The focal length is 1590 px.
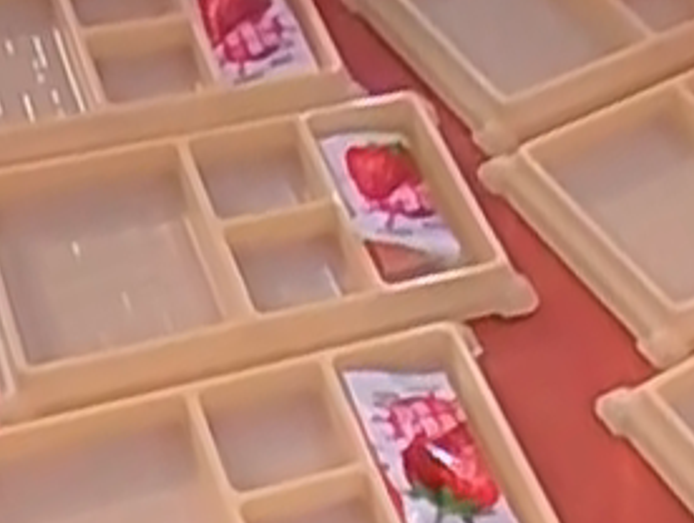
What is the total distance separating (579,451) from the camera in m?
0.384

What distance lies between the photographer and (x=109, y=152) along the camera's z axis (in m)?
0.422

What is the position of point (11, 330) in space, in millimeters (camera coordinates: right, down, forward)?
(-83, 17, 394)

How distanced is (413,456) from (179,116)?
122mm

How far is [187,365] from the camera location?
38.0 cm

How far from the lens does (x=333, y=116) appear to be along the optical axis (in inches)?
17.28

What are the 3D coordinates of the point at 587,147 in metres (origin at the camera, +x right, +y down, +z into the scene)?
(0.068, -0.032, 0.446)

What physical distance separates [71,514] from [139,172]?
0.100 metres

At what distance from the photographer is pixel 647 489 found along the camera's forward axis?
1.250 ft

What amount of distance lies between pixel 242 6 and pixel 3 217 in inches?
3.80

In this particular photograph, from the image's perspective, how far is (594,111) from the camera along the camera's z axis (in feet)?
1.475

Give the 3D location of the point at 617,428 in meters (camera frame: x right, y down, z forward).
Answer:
(0.066, 0.041, 0.388)

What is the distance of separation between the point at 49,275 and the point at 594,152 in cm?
15.5

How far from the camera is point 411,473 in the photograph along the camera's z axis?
0.364 m

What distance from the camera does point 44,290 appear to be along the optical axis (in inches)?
15.86

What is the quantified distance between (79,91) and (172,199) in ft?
0.179

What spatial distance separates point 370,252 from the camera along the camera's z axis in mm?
402
